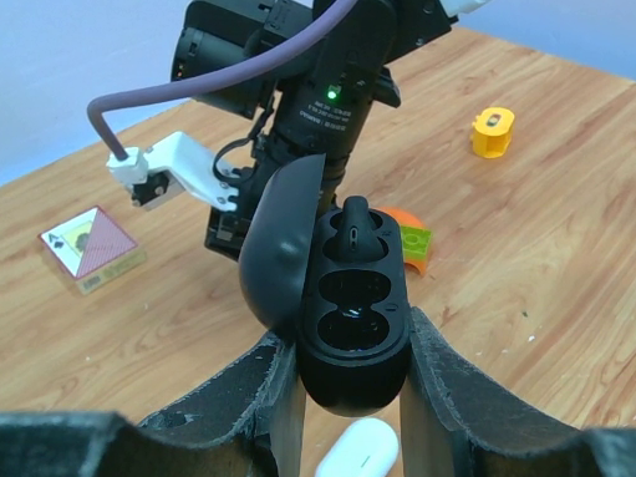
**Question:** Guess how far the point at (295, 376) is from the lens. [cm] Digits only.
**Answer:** 10.6

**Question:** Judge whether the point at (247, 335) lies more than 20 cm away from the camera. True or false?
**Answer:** true

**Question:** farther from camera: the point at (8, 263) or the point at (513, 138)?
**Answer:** point at (513, 138)

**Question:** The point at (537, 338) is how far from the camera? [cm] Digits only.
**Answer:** 42.6

